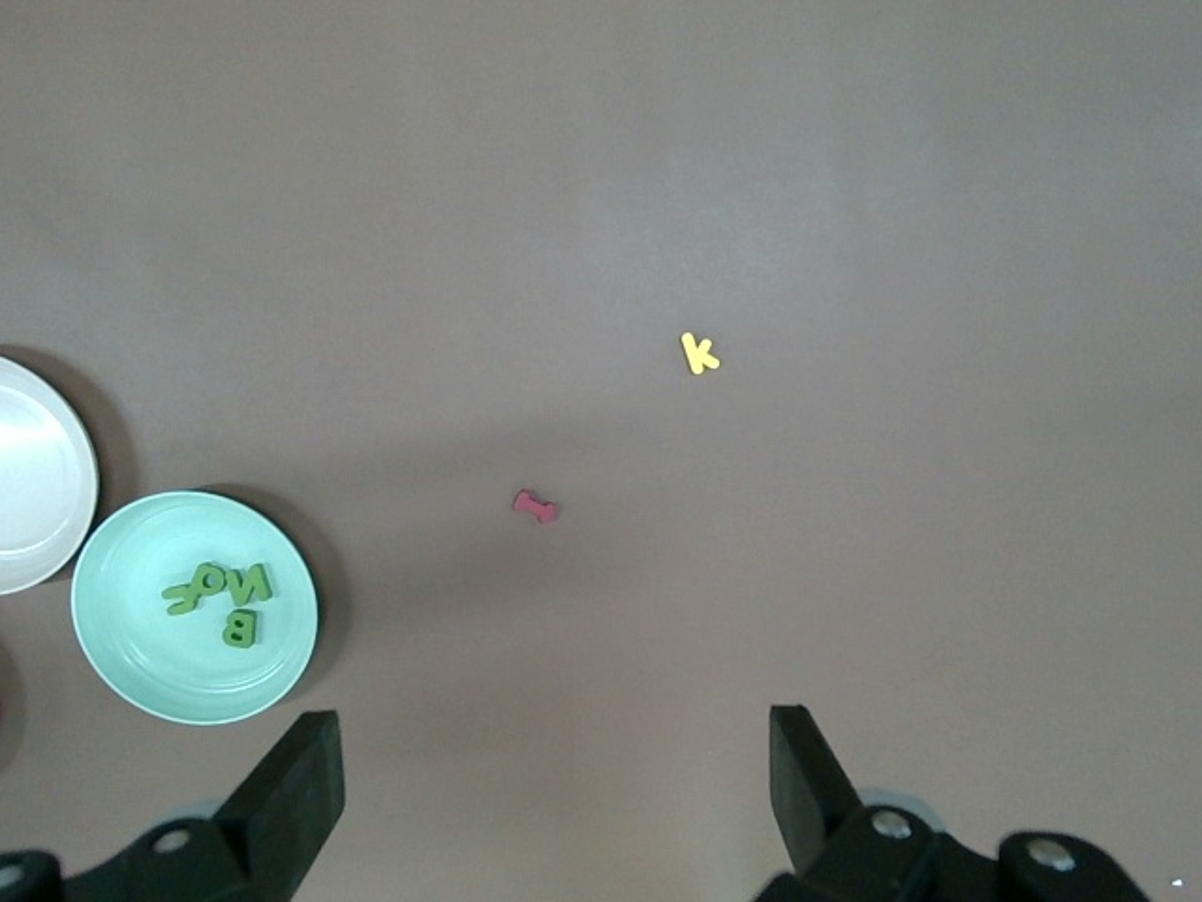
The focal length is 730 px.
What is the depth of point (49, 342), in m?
0.57
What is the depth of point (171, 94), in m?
0.55
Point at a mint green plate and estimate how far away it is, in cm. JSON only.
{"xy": [132, 666], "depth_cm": 60.2}
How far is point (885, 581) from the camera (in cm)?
61.3
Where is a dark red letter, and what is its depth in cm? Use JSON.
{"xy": [536, 504], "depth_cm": 59.3}
